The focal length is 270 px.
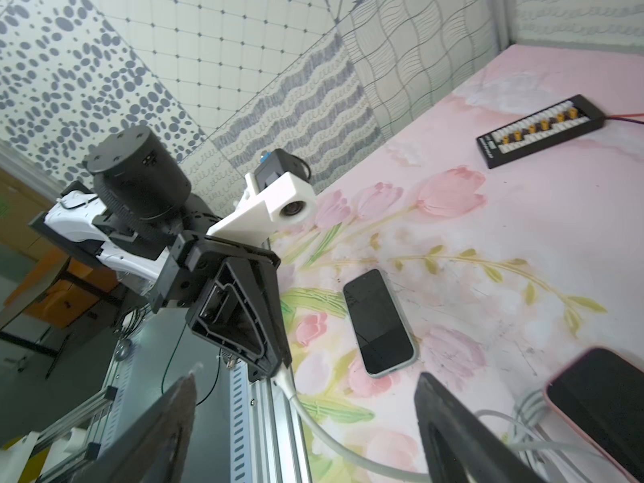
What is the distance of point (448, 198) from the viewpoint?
48.4cm

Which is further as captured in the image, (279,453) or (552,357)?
(279,453)

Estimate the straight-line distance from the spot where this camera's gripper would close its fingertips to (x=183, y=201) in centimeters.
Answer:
20.4

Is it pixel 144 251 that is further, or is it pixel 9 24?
pixel 9 24

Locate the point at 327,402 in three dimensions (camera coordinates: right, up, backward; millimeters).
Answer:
(5, -214, -392)

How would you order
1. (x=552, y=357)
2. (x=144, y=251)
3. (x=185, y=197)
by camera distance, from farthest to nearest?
(x=552, y=357) → (x=144, y=251) → (x=185, y=197)

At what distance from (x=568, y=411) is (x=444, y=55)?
0.69 metres

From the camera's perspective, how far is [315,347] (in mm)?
451

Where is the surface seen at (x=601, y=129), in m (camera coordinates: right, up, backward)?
(0.396, 0.149, -0.414)

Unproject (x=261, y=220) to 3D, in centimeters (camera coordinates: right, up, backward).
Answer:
(-4.9, 1.6, -21.2)

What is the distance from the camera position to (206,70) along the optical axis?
0.53 metres

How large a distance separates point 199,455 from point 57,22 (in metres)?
0.74

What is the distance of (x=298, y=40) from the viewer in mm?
555

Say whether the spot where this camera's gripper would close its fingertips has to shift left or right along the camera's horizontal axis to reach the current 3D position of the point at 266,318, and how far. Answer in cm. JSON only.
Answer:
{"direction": "left", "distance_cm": 3.3}

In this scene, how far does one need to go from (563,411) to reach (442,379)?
10.7 centimetres

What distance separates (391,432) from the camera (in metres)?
0.33

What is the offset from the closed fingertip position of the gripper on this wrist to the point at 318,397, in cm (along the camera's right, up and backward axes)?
(-0.1, -16.4, -30.6)

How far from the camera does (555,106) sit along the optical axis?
1.494ft

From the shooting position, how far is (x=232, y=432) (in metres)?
0.44

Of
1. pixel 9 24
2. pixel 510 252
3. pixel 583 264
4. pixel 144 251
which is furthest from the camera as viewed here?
pixel 9 24

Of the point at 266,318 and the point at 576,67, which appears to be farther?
the point at 576,67

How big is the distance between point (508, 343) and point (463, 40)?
652mm

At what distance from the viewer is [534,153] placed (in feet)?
1.47

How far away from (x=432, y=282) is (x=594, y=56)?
471 millimetres

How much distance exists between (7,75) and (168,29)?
12.05 inches

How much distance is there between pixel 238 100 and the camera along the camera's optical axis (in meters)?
0.58

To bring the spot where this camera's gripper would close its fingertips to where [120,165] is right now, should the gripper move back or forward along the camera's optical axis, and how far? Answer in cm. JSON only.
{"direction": "forward", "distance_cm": 9.9}
